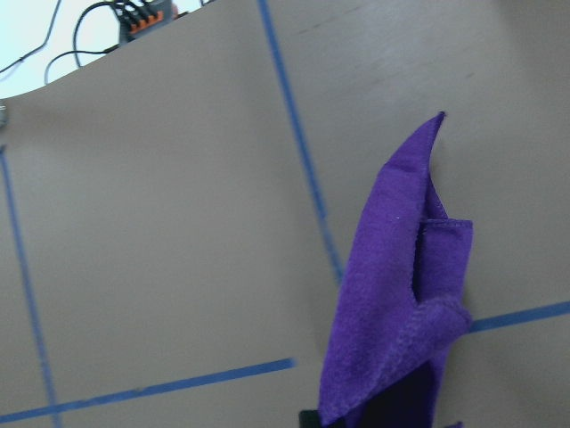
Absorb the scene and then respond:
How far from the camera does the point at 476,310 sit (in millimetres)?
359

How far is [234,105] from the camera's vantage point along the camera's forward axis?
0.446 meters

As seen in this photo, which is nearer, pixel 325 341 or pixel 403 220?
pixel 403 220

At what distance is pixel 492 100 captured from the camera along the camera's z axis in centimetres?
36.4

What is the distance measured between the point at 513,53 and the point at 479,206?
13.7cm

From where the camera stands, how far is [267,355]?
0.418 meters

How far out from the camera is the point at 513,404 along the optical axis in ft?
1.134

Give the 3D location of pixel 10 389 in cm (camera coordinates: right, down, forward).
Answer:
(-35.6, 22.8, 52.8)

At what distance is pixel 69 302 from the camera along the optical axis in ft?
1.653

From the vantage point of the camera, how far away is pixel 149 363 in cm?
46.3

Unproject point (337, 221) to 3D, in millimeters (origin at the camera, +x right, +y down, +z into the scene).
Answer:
(50, 9, 403)

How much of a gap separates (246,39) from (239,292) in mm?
270

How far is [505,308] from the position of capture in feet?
1.153

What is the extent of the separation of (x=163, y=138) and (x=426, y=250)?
0.309 m

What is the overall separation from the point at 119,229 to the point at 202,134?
0.497 ft

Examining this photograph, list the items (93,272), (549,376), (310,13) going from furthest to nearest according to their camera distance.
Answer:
(93,272), (310,13), (549,376)

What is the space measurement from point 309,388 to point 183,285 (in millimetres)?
171

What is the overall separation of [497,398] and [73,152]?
52.9 cm

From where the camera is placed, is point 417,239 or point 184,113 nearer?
point 417,239

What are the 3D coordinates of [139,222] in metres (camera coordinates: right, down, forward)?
(-0.170, 0.011, 0.477)

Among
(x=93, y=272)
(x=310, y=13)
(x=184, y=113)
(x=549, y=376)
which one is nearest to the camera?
(x=549, y=376)

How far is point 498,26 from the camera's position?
0.366 m

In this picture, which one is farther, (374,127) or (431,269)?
(374,127)
